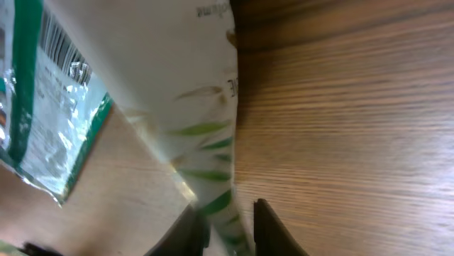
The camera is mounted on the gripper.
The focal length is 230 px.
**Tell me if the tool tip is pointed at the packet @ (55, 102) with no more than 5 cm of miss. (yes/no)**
no

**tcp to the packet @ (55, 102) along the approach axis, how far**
3.2 in

